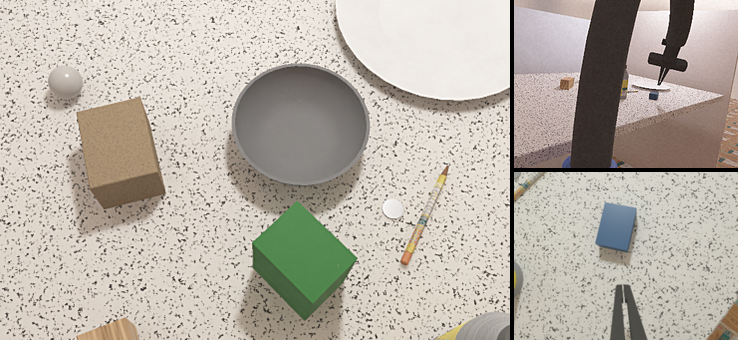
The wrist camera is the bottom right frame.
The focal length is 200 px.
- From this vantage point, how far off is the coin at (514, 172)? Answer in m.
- approx. 0.239 meters
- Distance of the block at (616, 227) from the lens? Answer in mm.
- approx. 203 millimeters
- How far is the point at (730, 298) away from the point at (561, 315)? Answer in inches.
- approx. 7.1 inches
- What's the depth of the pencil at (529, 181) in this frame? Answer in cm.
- approx. 23.2 centimeters
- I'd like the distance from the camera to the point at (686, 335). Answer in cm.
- approx. 21.7 centimeters
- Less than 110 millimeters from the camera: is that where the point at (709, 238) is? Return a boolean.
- false
